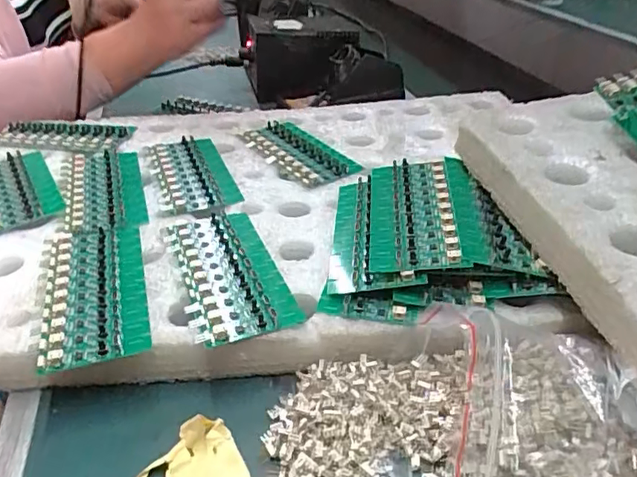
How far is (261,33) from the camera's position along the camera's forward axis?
2.553 feet

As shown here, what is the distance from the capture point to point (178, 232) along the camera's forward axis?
16.20 inches

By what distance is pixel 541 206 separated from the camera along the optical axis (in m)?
0.333

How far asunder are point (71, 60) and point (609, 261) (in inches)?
24.08

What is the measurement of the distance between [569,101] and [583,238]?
180 mm

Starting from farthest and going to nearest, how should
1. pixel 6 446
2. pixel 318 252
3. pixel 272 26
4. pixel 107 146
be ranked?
pixel 272 26
pixel 107 146
pixel 318 252
pixel 6 446

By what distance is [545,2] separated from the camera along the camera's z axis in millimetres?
1227

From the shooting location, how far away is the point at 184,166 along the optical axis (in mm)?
511

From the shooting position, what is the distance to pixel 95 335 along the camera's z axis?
33.1cm

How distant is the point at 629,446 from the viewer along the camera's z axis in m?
0.274

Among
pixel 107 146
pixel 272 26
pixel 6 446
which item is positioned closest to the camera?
pixel 6 446

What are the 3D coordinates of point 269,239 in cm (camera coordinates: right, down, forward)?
(-3.7, 0.1, 41.8)

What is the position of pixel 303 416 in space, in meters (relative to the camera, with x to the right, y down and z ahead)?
(-0.009, 0.099, 0.308)

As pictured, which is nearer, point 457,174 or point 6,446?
point 6,446

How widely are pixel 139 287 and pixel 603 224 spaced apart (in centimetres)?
29.1

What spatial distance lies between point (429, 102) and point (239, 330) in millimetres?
408

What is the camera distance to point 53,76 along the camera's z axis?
664 mm

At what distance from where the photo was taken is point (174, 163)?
51.9cm

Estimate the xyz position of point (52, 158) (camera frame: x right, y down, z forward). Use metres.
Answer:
(-0.259, -0.078, 0.537)

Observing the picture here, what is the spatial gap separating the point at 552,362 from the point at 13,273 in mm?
360

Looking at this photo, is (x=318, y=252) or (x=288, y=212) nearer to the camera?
(x=318, y=252)

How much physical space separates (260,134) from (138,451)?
343 mm

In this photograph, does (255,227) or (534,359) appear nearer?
(534,359)
